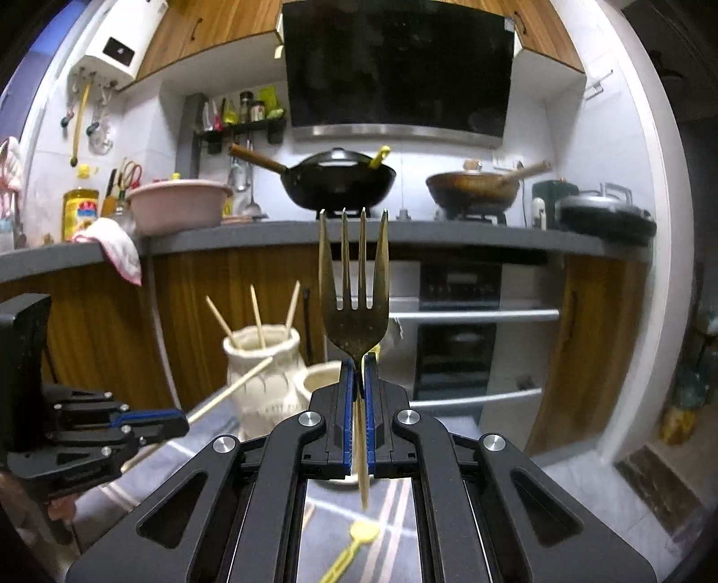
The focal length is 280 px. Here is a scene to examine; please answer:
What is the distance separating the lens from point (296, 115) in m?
0.924

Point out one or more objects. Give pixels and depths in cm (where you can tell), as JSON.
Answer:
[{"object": "shorter holder", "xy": [321, 379]}, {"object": "gold fork", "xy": [354, 326], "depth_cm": 12.5}]

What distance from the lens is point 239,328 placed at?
60.4cm

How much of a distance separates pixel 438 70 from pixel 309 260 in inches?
35.90

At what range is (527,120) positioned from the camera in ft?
3.168

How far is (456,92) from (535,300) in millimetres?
856

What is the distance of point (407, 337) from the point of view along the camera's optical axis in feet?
1.953

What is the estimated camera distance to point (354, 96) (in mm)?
872

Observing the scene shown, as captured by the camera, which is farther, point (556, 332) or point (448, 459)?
point (556, 332)

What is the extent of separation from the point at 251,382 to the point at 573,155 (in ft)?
4.657

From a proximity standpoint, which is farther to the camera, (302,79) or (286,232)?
(302,79)

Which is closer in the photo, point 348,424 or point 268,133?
point 348,424

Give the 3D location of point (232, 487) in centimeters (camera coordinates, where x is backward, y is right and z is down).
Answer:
(-5.5, -3.4, 5.2)

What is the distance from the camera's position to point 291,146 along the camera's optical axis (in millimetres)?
1044

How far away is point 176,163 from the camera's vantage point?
0.972 metres

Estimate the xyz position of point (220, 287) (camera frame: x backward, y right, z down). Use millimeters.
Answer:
(-586, -324, -21)

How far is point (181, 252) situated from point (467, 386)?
776 mm

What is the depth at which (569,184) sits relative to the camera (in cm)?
82.4
